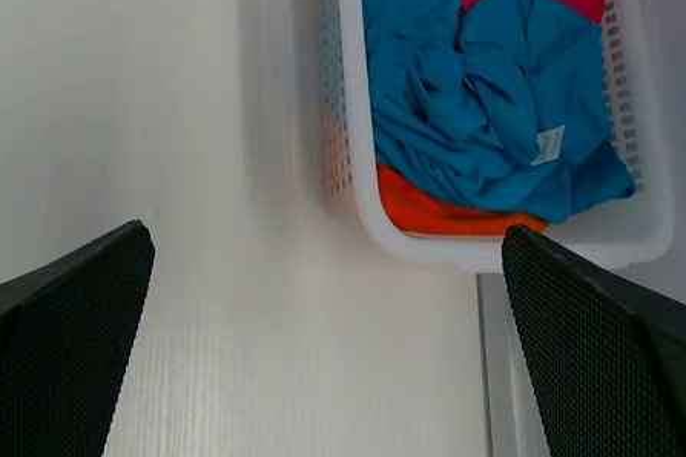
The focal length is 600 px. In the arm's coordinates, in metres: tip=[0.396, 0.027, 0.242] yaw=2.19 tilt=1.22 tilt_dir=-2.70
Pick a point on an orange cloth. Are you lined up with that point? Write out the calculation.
Orange cloth: pixel (412, 209)
Going straight down, the gripper lands at: (157, 298)
Error right in the picture: about 0.132 m
Error up in the picture: about 0.054 m
Picture right, in the arm's axes = (cos(yaw), sin(yaw)) = (cos(2.19), sin(2.19)) = (-0.580, 0.814)
Picture up, in the arm's axes = (-sin(yaw), cos(yaw)) = (-0.814, -0.580)
Move = error right * picture right + error up * picture up = 0.132 * (-0.580, 0.814) + 0.054 * (-0.814, -0.580) = (-0.121, 0.076) m
Target = tip + move = (0.396, 0.027) + (-0.121, 0.076) = (0.275, 0.103) m
Distance to move = sqrt((-0.121)^2 + 0.076^2) = 0.143 m
Lined up (within 0.02 m)? 0.143 >= 0.02, so no
